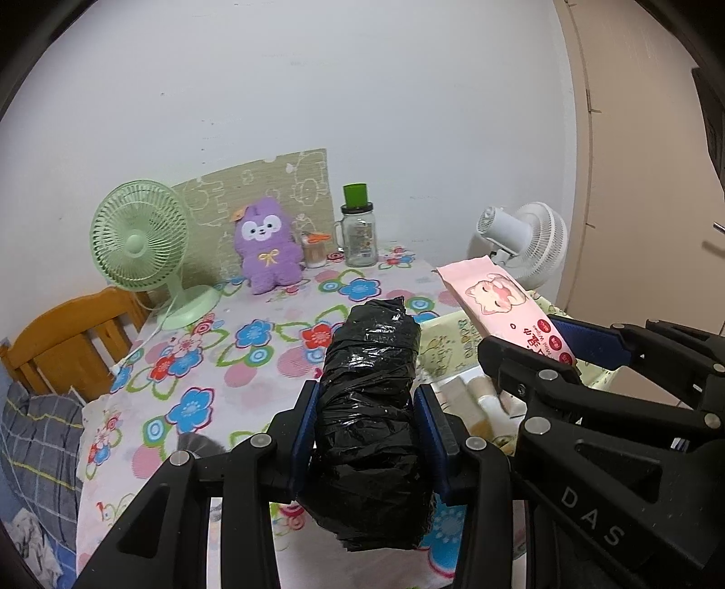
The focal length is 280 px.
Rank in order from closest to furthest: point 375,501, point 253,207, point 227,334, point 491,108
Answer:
point 375,501 → point 227,334 → point 253,207 → point 491,108

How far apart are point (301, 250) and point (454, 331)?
43.7 centimetres

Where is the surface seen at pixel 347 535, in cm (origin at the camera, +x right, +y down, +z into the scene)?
(-0.6, 7.0, 6.9)

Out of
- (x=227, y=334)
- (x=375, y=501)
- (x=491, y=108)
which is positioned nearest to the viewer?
(x=375, y=501)

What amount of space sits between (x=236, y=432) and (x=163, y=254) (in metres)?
0.344

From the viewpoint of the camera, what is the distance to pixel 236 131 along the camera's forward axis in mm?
494

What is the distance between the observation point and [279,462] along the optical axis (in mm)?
67

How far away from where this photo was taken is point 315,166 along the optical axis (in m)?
0.607

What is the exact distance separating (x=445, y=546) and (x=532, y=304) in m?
0.205

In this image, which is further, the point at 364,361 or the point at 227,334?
the point at 227,334

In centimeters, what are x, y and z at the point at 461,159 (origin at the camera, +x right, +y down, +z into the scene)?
(29.0, -47.3, 71.0)

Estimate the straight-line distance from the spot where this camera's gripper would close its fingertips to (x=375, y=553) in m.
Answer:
0.169

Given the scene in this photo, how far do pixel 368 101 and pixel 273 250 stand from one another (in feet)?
1.481

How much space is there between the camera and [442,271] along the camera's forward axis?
149 mm

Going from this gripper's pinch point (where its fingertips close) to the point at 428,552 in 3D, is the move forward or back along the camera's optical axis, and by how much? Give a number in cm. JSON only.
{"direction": "forward", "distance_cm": 3.6}

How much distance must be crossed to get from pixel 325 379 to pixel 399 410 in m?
0.032

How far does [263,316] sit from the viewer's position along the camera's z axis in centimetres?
49.9

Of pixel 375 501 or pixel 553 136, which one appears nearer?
pixel 375 501

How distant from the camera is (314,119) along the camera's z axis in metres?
0.543

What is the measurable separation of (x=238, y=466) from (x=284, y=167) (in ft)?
2.224

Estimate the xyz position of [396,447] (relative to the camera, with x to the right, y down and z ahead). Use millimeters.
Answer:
(10, 42, 82)

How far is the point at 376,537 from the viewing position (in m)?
0.067

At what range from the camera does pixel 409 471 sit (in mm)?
75

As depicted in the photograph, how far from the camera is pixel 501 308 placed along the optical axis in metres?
0.129

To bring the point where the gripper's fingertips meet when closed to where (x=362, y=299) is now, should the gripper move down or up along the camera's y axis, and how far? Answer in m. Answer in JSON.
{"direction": "up", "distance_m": 0.066}

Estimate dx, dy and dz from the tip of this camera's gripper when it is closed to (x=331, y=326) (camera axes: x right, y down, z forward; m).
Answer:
(-0.054, -0.019, 0.319)

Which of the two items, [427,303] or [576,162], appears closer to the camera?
[427,303]
